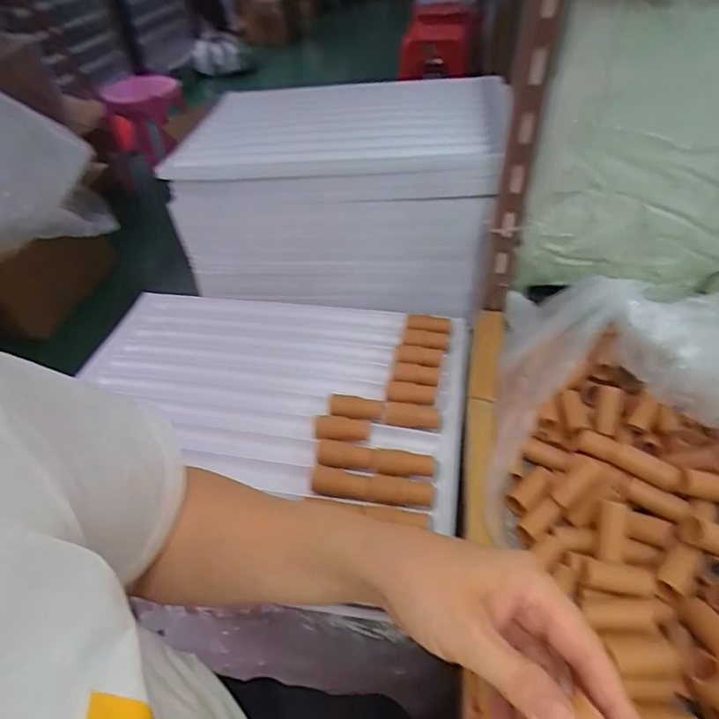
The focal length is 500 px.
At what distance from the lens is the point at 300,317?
25.55 inches

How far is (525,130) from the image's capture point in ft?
1.48

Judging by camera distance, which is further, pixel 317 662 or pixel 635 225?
pixel 317 662

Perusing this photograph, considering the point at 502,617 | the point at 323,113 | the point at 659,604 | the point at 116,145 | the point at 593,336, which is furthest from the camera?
the point at 116,145

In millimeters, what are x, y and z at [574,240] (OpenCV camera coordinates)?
(253, -139, 586)

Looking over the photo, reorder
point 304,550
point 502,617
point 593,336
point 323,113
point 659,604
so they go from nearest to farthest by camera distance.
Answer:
point 502,617, point 304,550, point 659,604, point 593,336, point 323,113

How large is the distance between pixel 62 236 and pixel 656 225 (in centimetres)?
156.3

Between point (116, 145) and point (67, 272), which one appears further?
point (116, 145)

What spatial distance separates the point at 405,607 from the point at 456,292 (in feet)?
1.70

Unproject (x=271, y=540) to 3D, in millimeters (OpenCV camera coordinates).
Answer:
(-54, 111, 305)

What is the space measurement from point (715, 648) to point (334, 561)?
0.839 ft

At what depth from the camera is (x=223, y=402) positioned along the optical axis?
0.55 m

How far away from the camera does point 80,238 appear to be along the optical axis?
1.50 metres

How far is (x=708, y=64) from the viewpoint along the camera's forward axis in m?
0.44

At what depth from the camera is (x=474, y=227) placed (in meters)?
0.63

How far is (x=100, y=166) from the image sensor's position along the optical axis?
6.364ft

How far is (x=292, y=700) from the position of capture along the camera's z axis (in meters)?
0.43

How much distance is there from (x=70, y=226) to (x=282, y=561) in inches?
61.16

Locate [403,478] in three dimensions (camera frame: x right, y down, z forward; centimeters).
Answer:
(4.1, 11.3, 47.3)

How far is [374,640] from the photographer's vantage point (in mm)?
580

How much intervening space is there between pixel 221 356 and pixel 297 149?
0.28 m

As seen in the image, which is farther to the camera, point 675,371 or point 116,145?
point 116,145

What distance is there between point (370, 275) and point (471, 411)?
0.923 feet
